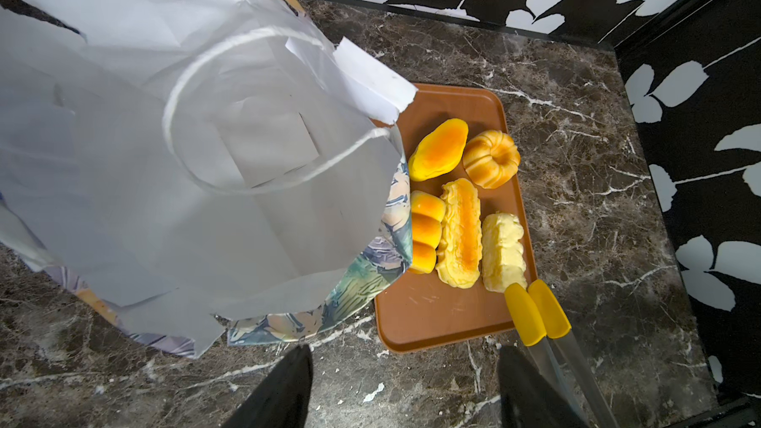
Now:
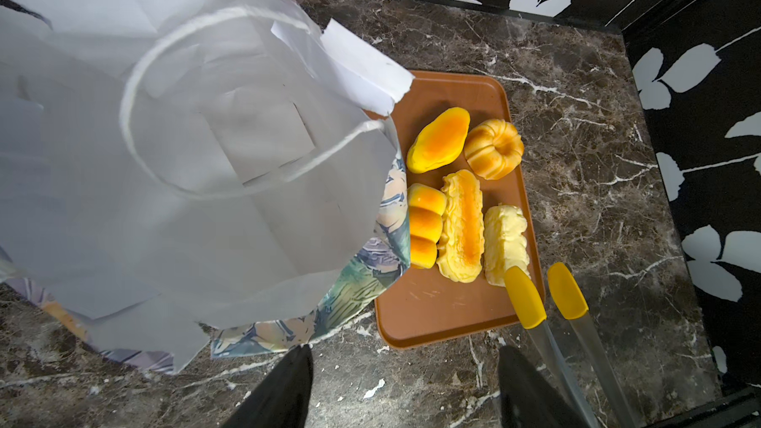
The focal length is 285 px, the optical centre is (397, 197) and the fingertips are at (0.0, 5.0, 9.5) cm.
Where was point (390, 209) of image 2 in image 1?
[395, 209]
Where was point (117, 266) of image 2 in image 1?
[138, 261]
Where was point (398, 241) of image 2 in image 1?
[401, 240]
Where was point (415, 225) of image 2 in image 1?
[416, 230]
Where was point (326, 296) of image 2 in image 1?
[333, 291]
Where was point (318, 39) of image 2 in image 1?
[331, 54]
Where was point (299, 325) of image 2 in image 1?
[308, 318]
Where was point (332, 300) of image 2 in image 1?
[339, 295]
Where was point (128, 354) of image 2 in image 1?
[154, 338]
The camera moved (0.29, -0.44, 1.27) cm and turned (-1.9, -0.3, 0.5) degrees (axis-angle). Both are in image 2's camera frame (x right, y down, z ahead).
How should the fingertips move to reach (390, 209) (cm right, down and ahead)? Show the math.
Same point in image 1: (395, 209)
Lens distortion: small
Corrected for the turn = (395, 209) rotated by (1.9, 0.3, -0.5) degrees = (397, 200)
Parallax in y = 200 - 209 = -9 px, too small to triangulate
Depth ~ 15.0 cm
Right of the camera = (x - centre x) * depth / focal length = (390 - 397) * 15.0 / 285 = -0.4 cm
Down from the camera = (y - centre y) * depth / focal length = (209 - 197) * 15.0 / 285 = 0.6 cm
Offset = (right, down, depth) - fingertips = (-0.4, 0.6, 15.0) - (0.0, 5.0, 9.5) = (-0.4, -4.4, 5.5) cm
If I closed now, would that point be between the fingertips? no
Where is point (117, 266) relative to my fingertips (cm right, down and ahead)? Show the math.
Same point in image 1: (138, 261)
Lens distortion: small
Corrected for the turn = (138, 261) rotated by (1.9, 0.3, -0.5) degrees = (143, 253)
Parallax in x = 143 - 117 = 26 px
Pixels from centre = 143 - 397 = -254 px
Depth = (focal length * move right - pixels from centre * move ahead) / parallax = (285 * 0.29 - (-254) * 1.27) / 26 = (82.65 - (-322.58)) / 26 = 405.23 / 26 = 15.6 cm
Right of the camera ~ -15.4 cm
Down from the camera ~ 3.6 cm
Offset = (right, down, depth) - fingertips = (-15.4, 3.6, 15.6) - (0.0, 5.0, 9.5) = (-15.4, -1.4, 6.1) cm
If I closed now, would that point be between the fingertips? no
